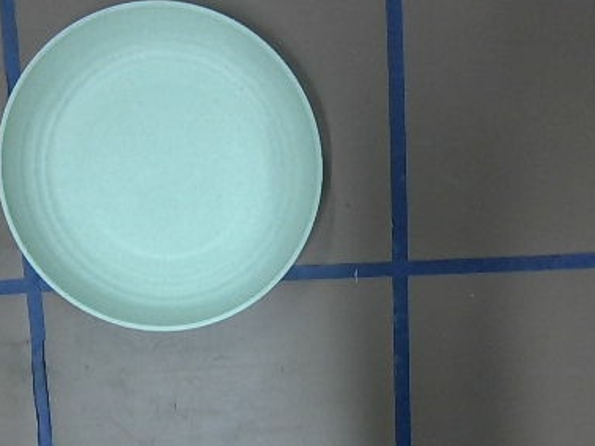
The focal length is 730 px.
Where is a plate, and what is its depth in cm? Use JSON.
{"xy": [158, 152], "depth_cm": 46.2}
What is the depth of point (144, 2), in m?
0.427
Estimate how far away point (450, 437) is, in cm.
48.7
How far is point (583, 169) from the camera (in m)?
0.461
